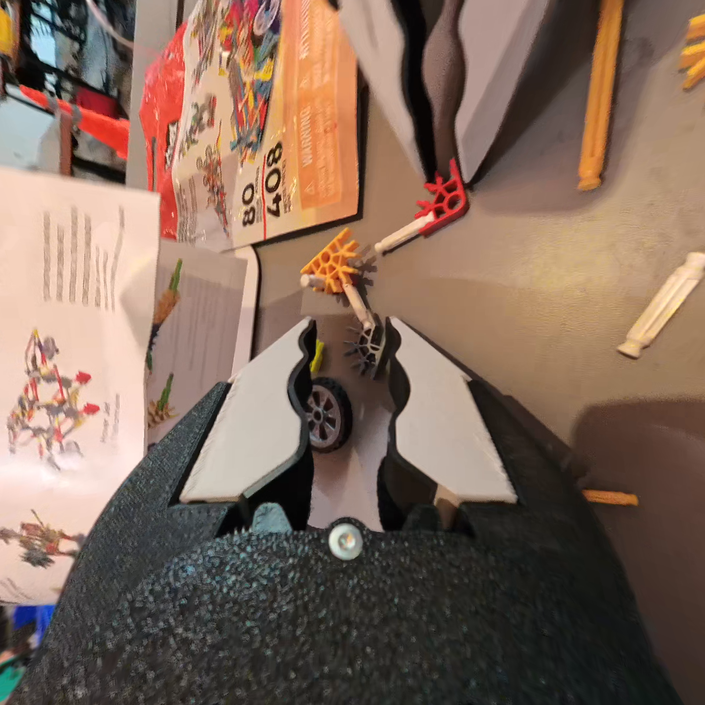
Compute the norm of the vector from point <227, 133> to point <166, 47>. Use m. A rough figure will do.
The direct distance between point <227, 133> and point <166, 47> works out to 0.22 m.
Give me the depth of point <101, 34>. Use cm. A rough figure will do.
From the lens, point <101, 34> is about 307 cm away.
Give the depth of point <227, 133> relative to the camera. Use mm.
Point <227, 133> appears at a camera distance of 246 mm.
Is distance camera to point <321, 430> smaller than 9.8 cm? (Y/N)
N
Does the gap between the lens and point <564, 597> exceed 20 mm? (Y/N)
Y
